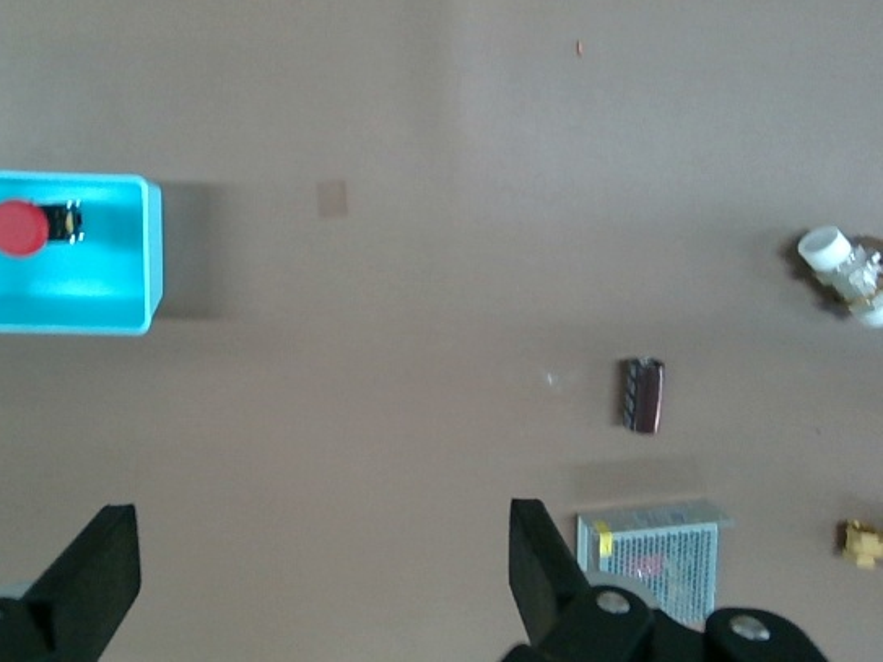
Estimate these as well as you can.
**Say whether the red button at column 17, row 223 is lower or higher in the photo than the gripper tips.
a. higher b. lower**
a

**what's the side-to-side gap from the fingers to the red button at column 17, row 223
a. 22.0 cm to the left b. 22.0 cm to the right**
a

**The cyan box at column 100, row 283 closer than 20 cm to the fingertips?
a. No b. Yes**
a

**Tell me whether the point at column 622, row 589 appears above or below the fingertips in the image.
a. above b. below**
b

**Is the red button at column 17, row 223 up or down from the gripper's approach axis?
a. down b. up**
b

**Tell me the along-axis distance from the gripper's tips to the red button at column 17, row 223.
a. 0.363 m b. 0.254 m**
b

